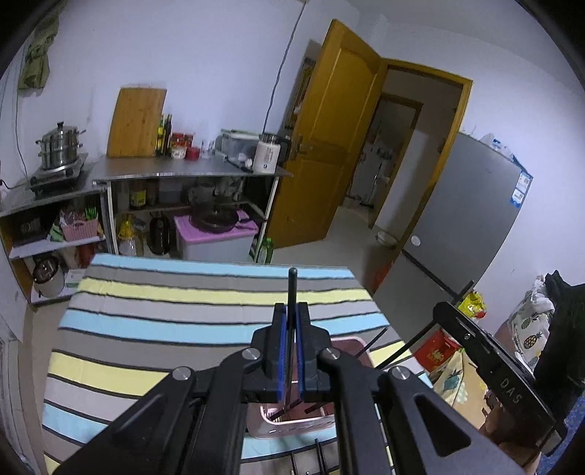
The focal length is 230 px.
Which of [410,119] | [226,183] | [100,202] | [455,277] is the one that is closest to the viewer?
[100,202]

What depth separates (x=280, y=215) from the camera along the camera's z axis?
174.3cm

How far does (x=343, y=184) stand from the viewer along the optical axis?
2035mm

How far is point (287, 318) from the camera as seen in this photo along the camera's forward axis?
0.122 m

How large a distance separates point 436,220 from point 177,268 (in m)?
1.181

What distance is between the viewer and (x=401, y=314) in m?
1.229

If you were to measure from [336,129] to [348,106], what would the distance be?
0.237 metres

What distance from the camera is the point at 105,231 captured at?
83.9cm

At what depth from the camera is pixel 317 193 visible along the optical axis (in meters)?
1.873

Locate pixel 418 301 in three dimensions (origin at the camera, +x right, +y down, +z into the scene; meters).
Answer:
(0.748, 0.292, 1.133)

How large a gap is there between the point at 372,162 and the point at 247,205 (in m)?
2.929

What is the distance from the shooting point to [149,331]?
325 millimetres

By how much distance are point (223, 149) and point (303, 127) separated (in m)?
0.563

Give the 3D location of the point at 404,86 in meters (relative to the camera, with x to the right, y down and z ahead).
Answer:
(1.601, -2.295, 2.187)

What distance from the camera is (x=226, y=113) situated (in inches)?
51.16

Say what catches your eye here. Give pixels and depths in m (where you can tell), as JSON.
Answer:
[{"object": "grey fridge", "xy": [472, 219], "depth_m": 0.843}, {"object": "striped cloth", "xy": [190, 322], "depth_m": 0.378}, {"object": "pink basket", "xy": [293, 426]}, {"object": "steamer pot", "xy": [60, 146]}, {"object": "black chopstick", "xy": [293, 289]}, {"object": "open wooden door", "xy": [329, 139], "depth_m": 1.572}]

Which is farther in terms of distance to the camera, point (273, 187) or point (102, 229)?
point (273, 187)

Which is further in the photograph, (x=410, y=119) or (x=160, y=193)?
(x=410, y=119)
